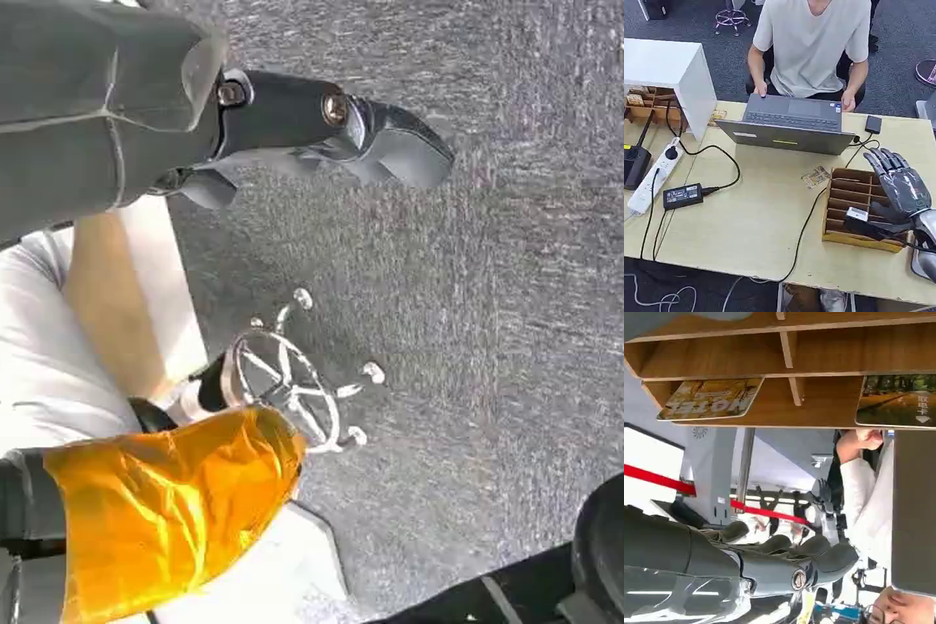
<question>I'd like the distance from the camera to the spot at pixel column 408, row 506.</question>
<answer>139.2cm</answer>
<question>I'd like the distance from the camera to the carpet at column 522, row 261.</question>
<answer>84.8cm</answer>
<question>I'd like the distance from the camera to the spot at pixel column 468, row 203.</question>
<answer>86.3cm</answer>
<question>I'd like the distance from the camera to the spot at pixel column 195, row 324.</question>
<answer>172.6cm</answer>
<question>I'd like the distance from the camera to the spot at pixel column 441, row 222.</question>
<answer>91.7cm</answer>
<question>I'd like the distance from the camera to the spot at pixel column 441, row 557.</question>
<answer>140.5cm</answer>
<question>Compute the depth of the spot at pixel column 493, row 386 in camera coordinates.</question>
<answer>100.7cm</answer>
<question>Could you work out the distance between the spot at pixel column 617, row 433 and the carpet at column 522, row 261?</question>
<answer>31.2cm</answer>
